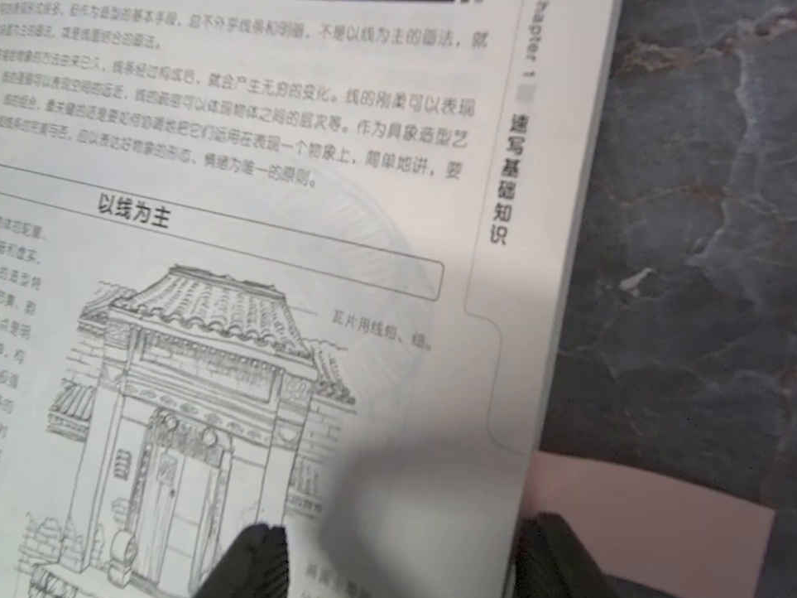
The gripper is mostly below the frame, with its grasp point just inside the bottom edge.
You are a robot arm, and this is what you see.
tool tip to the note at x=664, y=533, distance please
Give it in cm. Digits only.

4.8

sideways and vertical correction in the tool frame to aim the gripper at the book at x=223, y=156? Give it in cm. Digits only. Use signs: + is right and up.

[-4.1, 5.0]

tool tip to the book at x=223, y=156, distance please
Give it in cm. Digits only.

8.6

